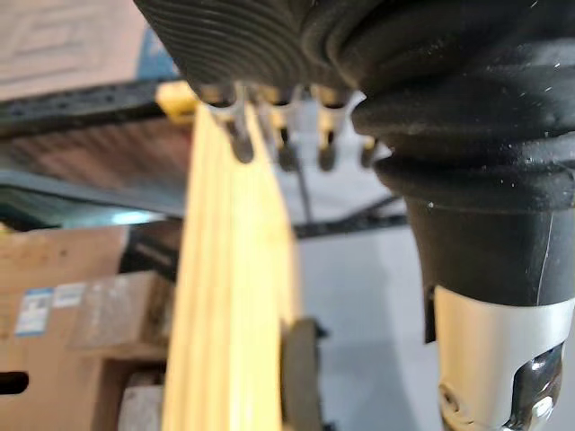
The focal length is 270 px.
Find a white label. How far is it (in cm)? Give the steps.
Location: (34, 309)
Edge pixels: (28, 335), (40, 289)
Size in the image = sqrt((40 - 28)^2 + (335 - 289)^2) = 48 px
Physical size: about 5.9 cm
Distance from the camera = focal length * physical size / size in the image = 270 * 5.9 / 48 = 33.2 cm
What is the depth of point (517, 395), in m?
0.062
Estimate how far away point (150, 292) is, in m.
0.325
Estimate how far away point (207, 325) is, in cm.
19.5
